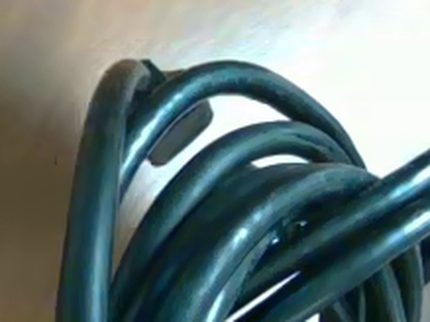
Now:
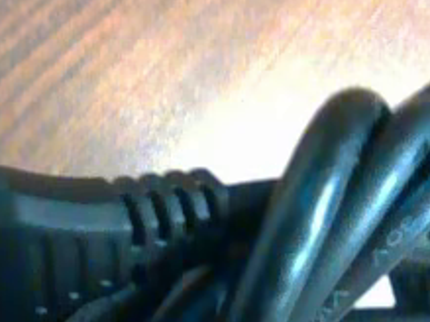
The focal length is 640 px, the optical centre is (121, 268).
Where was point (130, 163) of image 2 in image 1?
out of view
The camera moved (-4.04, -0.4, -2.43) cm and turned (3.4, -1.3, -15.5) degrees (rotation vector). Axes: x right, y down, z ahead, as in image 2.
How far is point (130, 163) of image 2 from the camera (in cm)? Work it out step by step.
Same point in image 1: out of view, so can't triangulate
Estimated depth ≈ 27.8 cm
